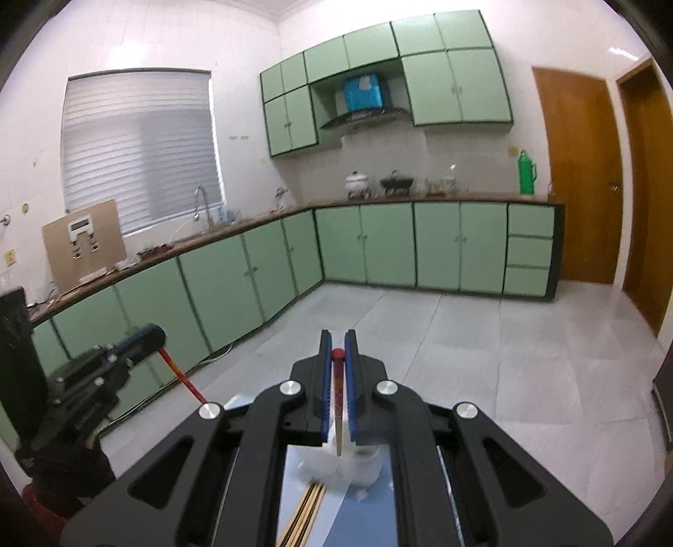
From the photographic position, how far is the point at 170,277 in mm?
1273

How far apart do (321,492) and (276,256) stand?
5.914ft

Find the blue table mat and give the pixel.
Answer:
(362,522)

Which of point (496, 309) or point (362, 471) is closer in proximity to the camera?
point (362, 471)

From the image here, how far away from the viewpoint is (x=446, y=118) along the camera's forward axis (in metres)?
1.538

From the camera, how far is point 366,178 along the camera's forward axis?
225.6 centimetres

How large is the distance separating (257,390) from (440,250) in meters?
1.607

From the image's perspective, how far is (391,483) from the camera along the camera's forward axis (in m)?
0.326

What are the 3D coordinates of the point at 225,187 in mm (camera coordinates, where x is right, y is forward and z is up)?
(-1030, 2116, 805)

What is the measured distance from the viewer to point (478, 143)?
183.3 centimetres

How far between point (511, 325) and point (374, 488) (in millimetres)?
1555

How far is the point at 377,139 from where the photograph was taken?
7.554 feet

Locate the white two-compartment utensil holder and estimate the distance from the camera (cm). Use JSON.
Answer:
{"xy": [358, 463], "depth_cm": 29.2}

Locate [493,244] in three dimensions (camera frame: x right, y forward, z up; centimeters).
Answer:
(113.9, 163.8, 22.3)

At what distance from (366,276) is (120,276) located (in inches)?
76.49

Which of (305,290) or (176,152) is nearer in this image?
(176,152)

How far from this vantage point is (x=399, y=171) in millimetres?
2322

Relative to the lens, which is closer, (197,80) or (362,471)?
(362,471)

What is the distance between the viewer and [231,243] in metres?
1.610
